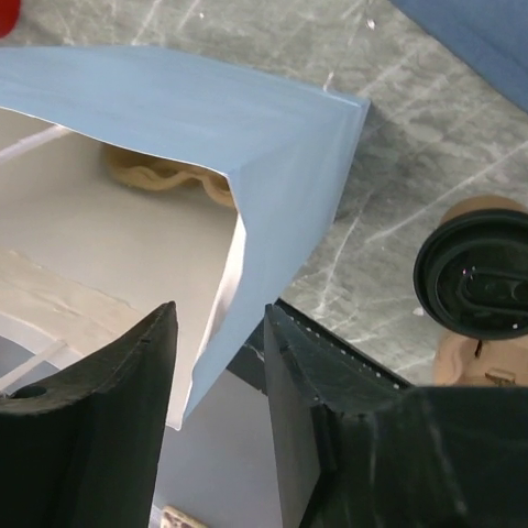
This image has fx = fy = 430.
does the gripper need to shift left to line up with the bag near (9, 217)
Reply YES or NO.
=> YES
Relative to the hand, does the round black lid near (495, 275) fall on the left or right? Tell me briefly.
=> Confirmed: right.
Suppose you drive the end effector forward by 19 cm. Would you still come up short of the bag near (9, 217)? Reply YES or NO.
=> NO
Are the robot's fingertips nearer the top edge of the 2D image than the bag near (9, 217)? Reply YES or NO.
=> NO.
